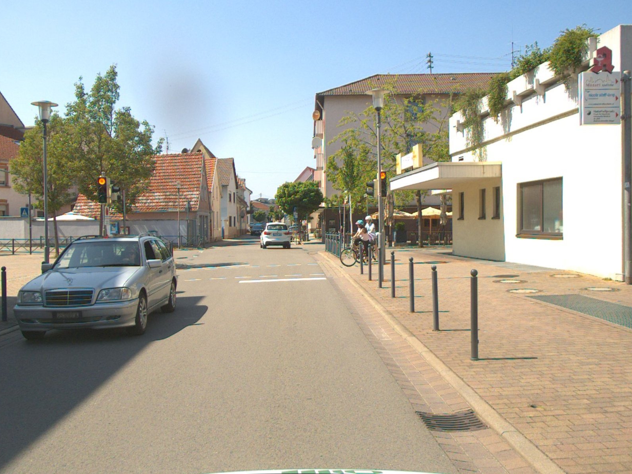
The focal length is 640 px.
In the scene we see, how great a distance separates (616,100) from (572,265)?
14.6ft

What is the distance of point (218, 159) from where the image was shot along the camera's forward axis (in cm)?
6261

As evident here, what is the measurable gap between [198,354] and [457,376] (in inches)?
122

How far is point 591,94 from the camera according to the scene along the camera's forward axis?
13503 mm

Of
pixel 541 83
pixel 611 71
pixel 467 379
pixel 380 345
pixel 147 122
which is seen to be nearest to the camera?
pixel 467 379

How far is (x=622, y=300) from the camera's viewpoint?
11178 millimetres

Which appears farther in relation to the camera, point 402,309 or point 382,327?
point 402,309

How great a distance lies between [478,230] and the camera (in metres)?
23.1

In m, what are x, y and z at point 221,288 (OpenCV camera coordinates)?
(-2.36, 1.23, 15.80)

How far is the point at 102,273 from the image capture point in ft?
30.4

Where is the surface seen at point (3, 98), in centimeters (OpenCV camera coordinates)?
(-3182, -1350, 6404)

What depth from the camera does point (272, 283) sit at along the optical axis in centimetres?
1683

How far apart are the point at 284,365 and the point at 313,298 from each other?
626cm

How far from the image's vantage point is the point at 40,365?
735 cm

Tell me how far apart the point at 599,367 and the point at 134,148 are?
23.9 metres

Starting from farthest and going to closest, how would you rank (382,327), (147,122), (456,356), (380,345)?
(147,122), (382,327), (380,345), (456,356)

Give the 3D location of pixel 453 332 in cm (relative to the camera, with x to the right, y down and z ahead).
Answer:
(190, 126, 892)

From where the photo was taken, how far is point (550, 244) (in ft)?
57.5

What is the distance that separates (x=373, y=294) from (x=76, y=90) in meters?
18.0

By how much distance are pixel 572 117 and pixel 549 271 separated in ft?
12.3

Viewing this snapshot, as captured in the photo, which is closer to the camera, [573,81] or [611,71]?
[611,71]

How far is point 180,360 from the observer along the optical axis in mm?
7356

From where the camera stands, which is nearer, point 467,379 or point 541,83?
point 467,379
